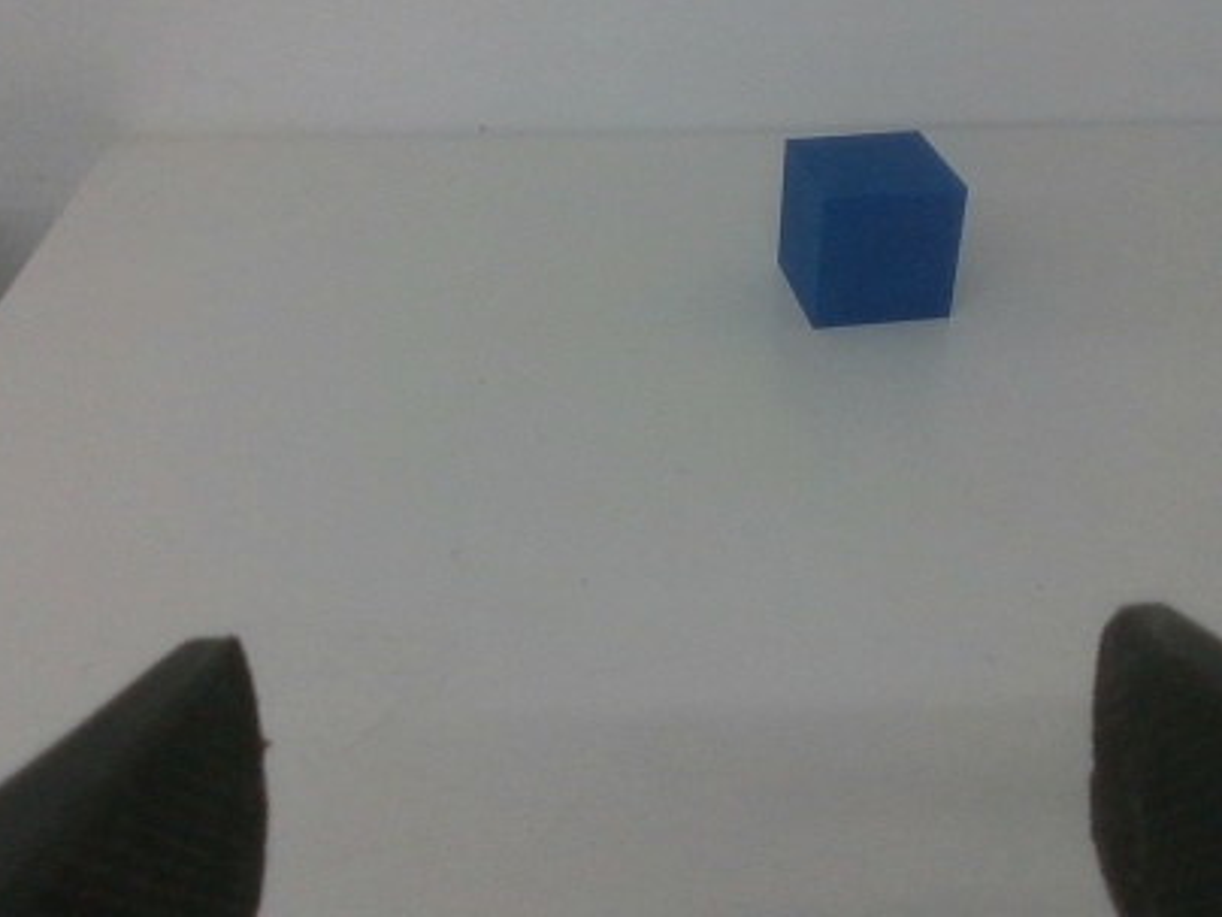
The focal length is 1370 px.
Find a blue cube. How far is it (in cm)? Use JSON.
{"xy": [869, 222], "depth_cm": 46.0}
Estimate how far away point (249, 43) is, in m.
0.60
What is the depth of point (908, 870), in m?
0.29
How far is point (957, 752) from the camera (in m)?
0.32
